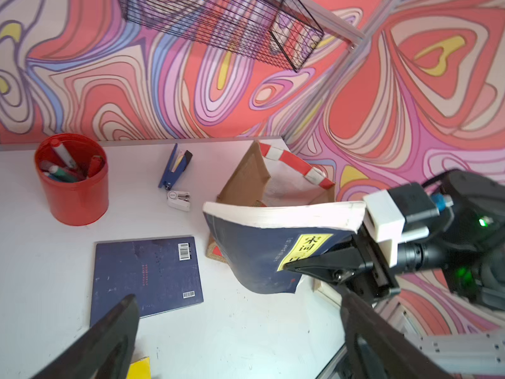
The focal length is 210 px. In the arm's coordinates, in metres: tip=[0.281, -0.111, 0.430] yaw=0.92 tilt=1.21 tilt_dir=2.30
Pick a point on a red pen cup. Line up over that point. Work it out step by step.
Red pen cup: pixel (78, 201)
Where the gripper would land: (137, 357)
Gap right in the picture ≈ -0.170 m
Gap up in the picture ≈ 0.204 m
Picture right, in the arm's axes = (cos(yaw), sin(yaw)) = (cos(0.92), sin(0.92)) = (0.606, 0.796)
Picture up, in the arm's axes = (-sin(yaw), cos(yaw)) = (-0.796, 0.606)
Move = gap right × picture right + gap up × picture up = -0.170 × (0.606, 0.796) + 0.204 × (-0.796, 0.606) = (-0.265, -0.012) m
Target = tip + move = (0.281, -0.111) + (-0.265, -0.012) = (0.016, -0.123) m
Length of the move = √((-0.265)² + (-0.012)²) = 0.265 m
Lined up before moving (within 0.02 m)? 0.265 ≥ 0.02, so no
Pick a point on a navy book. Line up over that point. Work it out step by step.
Navy book: pixel (152, 269)
Where the gripper would land: (137, 357)
Gap right in the picture ≈ -0.011 m, ignoring height (the point only appears right of the landing spot because of the viewpoint)
Gap up in the picture ≈ 0.144 m
Picture right, in the arm's axes = (cos(yaw), sin(yaw)) = (cos(0.92), sin(0.92)) = (0.606, 0.796)
Picture up, in the arm's axes = (-sin(yaw), cos(yaw)) = (-0.796, 0.606)
Move = gap right × picture right + gap up × picture up = -0.011 × (0.606, 0.796) + 0.144 × (-0.796, 0.606) = (-0.121, 0.079) m
Target = tip + move = (0.281, -0.111) + (-0.121, 0.079) = (0.160, -0.032) m
Length of the move = √((-0.121)² + 0.079²) = 0.145 m
Lined up before moving (within 0.02 m)? 0.145 ≥ 0.02, so no
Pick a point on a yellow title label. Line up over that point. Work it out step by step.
Yellow title label: pixel (307, 243)
Where the gripper would land: (137, 357)
Gap right in the picture ≈ 0.095 m
Gap up in the picture ≈ 0.067 m
Picture right, in the arm's axes = (cos(yaw), sin(yaw)) = (cos(0.92), sin(0.92)) = (0.606, 0.796)
Picture up, in the arm's axes = (-sin(yaw), cos(yaw)) = (-0.796, 0.606)
Move = gap right × picture right + gap up × picture up = 0.095 × (0.606, 0.796) + 0.067 × (-0.796, 0.606) = (0.004, 0.116) m
Target = tip + move = (0.281, -0.111) + (0.004, 0.116) = (0.285, 0.005) m
Length of the move = √(0.004² + 0.116²) = 0.116 m
Lined up before moving (within 0.02 m)? 0.116 ≥ 0.02, so no
